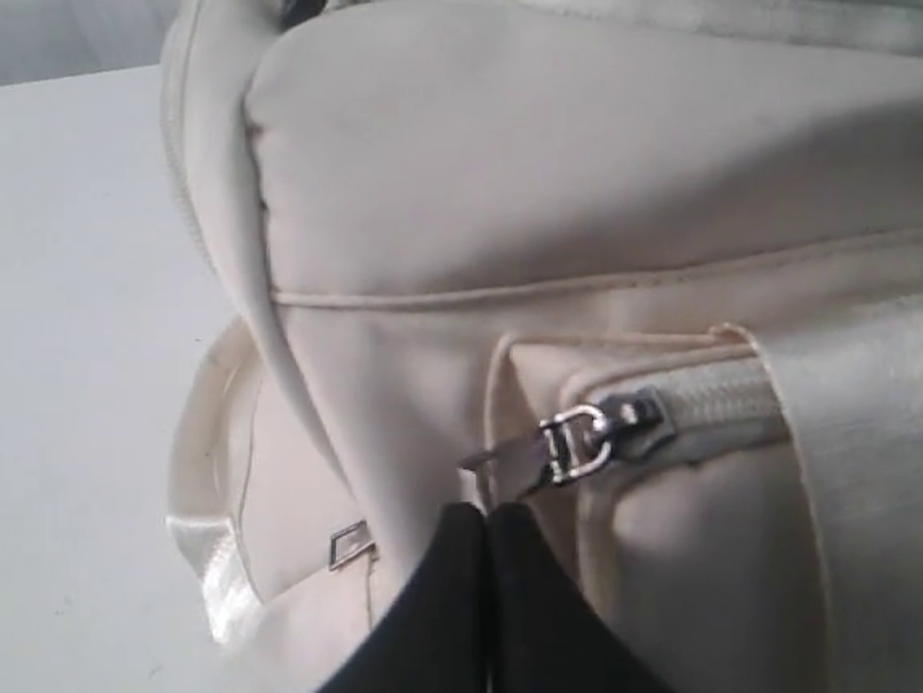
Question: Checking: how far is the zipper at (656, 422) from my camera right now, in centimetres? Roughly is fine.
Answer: about 11 centimetres

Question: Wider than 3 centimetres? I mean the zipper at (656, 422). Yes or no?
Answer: no

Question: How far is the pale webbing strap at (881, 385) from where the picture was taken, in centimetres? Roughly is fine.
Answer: about 11 centimetres

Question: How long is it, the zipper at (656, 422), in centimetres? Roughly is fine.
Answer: about 5 centimetres

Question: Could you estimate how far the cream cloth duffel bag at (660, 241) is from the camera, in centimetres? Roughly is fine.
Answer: about 12 centimetres

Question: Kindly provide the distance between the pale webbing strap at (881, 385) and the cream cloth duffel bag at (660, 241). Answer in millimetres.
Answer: about 37 millimetres

